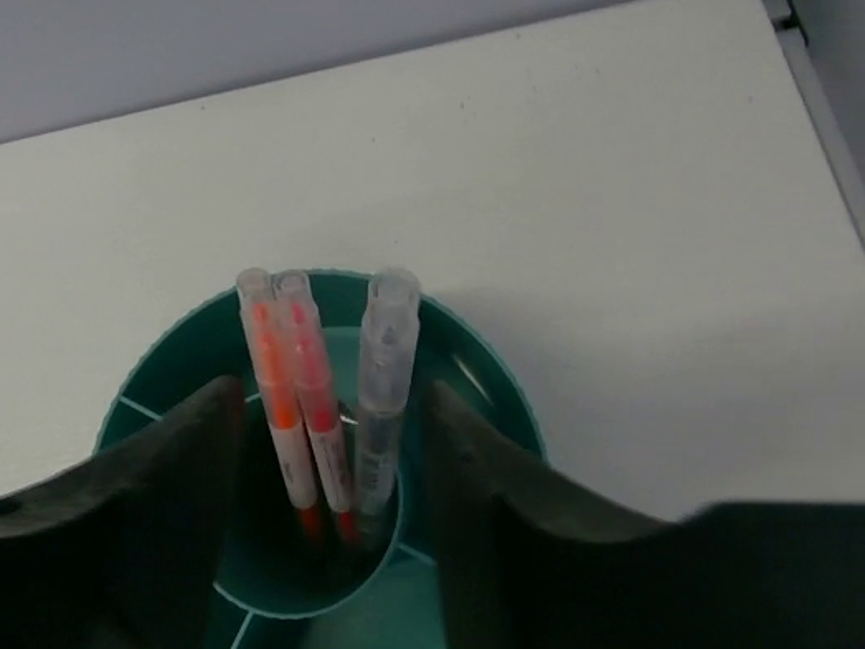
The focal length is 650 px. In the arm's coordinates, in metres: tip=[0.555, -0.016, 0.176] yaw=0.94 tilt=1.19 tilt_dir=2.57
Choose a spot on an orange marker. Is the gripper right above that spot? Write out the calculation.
Orange marker: pixel (274, 378)
Spot straight below the gripper: (344, 411)
Gap right in the image ≈ -0.016 m
Gap up in the image ≈ 0.006 m
Image right, in the arm's axes = (cos(yaw), sin(yaw)) = (cos(0.94), sin(0.94)) = (0.590, 0.808)
Image up, in the arm's axes = (-sin(yaw), cos(yaw)) = (-0.808, 0.590)
Move = gap right × image right + gap up × image up = -0.016 × (0.590, 0.808) + 0.006 × (-0.808, 0.590) = (-0.014, -0.009) m
Target = tip + move = (0.555, -0.016) + (-0.014, -0.009) = (0.541, -0.025) m
Length of the move = √((-0.014)² + (-0.009)²) = 0.017 m
Lined up (within 0.02 m)? 0.017 < 0.02, so yes
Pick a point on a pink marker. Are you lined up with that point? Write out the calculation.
Pink marker: pixel (299, 316)
Spot straight below the gripper: (344, 411)
Gap right in the image ≈ -0.006 m
Gap up in the image ≈ 0.018 m
Image right, in the arm's axes = (cos(yaw), sin(yaw)) = (cos(0.94), sin(0.94)) = (0.590, 0.808)
Image up, in the arm's axes = (-sin(yaw), cos(yaw)) = (-0.808, 0.590)
Move = gap right × image right + gap up × image up = -0.006 × (0.590, 0.808) + 0.018 × (-0.808, 0.590) = (-0.018, 0.006) m
Target = tip + move = (0.555, -0.016) + (-0.018, 0.006) = (0.537, -0.010) m
Length of the move = √((-0.018)² + 0.006²) = 0.019 m
Lined up (within 0.02 m)? 0.019 < 0.02, so yes
